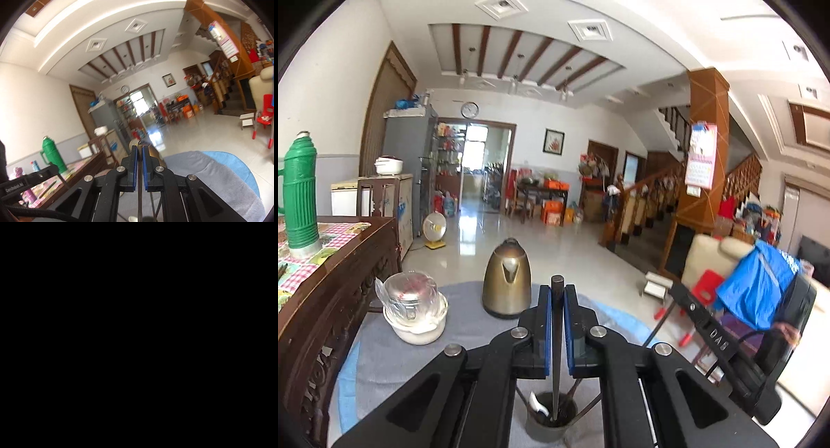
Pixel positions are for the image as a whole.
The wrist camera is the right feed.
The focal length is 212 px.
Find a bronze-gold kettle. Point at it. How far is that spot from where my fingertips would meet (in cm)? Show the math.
Where the fingertips would meet: pixel (554, 290), depth ~ 13.1 cm
Bronze-gold kettle: pixel (507, 278), depth ~ 56.6 cm
Forward = object depth - fingertip depth = 56.6 - 13.1 = 43.5 cm
Right of the fingertips ~ -13.0 cm
Down from the fingertips ~ 8.5 cm
Total distance = sqrt(forward**2 + right**2 + down**2) = sqrt(43.5**2 + (-13.0)**2 + 8.5**2) = 46.2 cm
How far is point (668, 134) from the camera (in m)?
4.274
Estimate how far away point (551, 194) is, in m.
4.339
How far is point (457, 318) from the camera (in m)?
0.549
